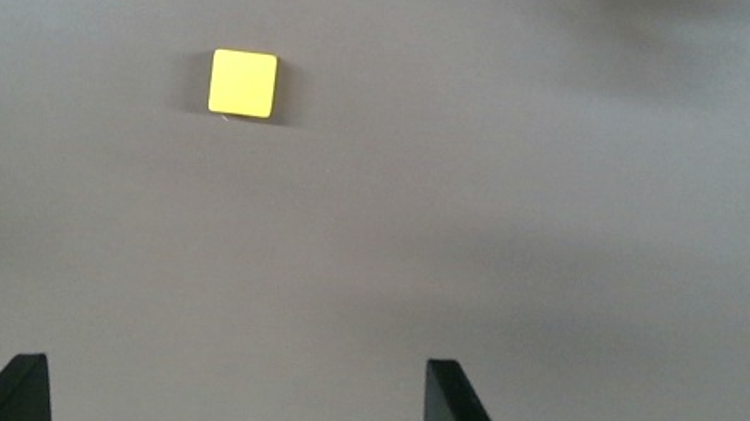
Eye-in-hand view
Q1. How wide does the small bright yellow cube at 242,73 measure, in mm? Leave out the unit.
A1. 50

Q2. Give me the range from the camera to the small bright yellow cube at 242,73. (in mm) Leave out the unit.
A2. 513

